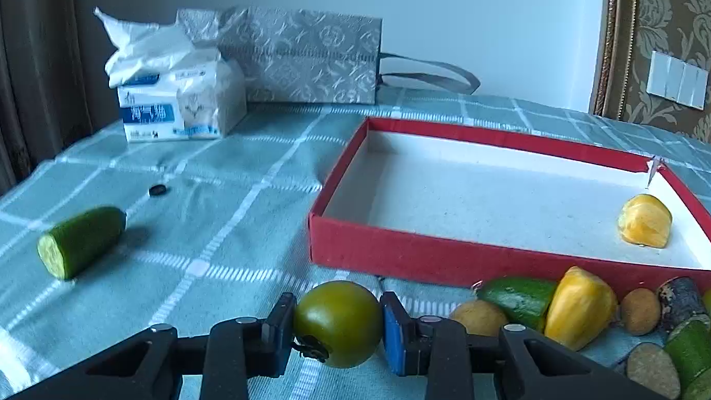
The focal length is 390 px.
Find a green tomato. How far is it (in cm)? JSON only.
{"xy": [338, 322], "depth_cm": 12.5}
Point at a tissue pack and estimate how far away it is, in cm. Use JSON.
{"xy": [182, 98], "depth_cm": 37.2}
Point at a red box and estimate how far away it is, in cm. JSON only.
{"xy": [445, 257], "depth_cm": 19.4}
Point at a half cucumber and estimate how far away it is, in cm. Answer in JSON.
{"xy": [81, 239], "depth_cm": 20.8}
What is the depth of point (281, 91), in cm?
47.7
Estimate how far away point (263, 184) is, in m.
0.312
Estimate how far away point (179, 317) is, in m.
0.187
